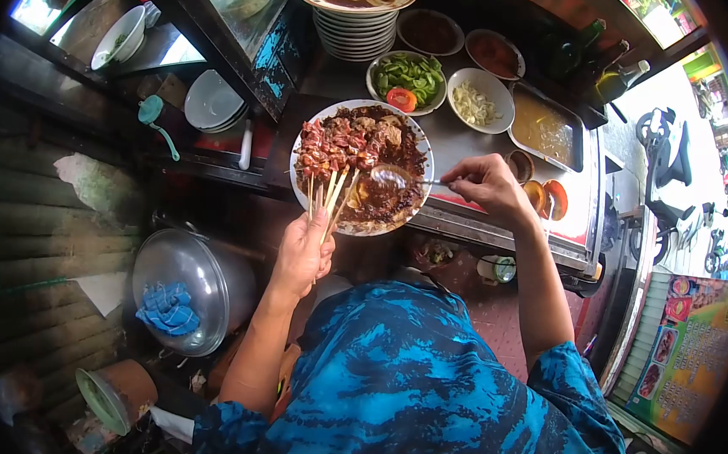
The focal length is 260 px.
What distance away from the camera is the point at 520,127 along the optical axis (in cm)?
48.1

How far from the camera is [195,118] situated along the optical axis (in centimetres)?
42.0

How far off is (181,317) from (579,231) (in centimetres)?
98.7

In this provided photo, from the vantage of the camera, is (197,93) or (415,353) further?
(197,93)

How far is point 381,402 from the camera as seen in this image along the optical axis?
19.7 cm

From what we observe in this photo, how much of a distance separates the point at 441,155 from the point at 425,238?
62.5 centimetres

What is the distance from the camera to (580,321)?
1305 mm

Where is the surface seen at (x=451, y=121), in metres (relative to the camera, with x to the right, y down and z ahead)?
(0.201, -0.237, 0.535)

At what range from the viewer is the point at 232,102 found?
0.477 meters

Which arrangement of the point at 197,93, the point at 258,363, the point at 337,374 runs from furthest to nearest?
the point at 197,93
the point at 258,363
the point at 337,374

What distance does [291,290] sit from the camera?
1.010 ft

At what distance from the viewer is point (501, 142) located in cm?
50.1

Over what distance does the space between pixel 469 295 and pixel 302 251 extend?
125.0cm

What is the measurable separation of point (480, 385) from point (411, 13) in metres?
0.696

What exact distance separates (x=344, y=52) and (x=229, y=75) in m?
0.258

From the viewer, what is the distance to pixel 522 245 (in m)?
0.312

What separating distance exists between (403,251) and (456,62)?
0.881 m

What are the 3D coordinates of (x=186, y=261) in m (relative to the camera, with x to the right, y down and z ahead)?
(-0.445, 0.089, 0.546)

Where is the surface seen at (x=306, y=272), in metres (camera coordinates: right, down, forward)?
(-0.070, 0.056, 0.314)

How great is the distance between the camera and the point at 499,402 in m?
0.174

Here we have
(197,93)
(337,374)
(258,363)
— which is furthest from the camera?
(197,93)

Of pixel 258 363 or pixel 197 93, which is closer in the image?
pixel 258 363
